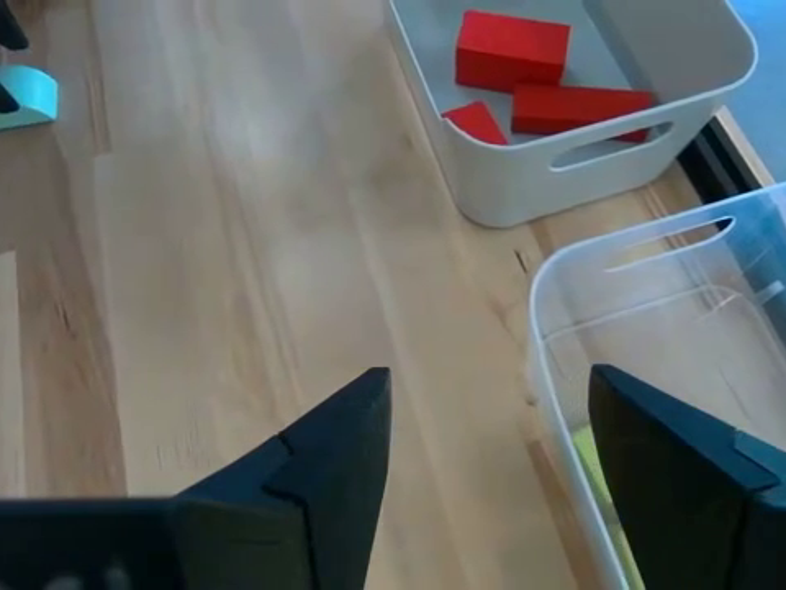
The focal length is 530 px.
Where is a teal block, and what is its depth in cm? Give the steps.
Pixel: (27, 81)
Opposite edges: (22, 66), (22, 127)
Size in the image = 127 - 66 = 61 px
Actual size ≈ 3.4 cm
Distance = focal length · actual size / size in the image = 530 · 3.4 / 61 = 29.5 cm
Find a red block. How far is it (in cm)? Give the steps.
Pixel: (513, 48)
Opposite edges: (458, 46), (565, 63)
Size in the image = √((565 - 458)² + (63 - 46)²) = 108 px
Actual size ≈ 5.9 cm
Distance = focal length · actual size / size in the image = 530 · 5.9 / 108 = 29.0 cm
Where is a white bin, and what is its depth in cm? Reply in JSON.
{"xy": [670, 48], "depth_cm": 27.5}
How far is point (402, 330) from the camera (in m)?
0.267
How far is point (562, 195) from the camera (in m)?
0.268
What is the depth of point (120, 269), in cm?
27.9
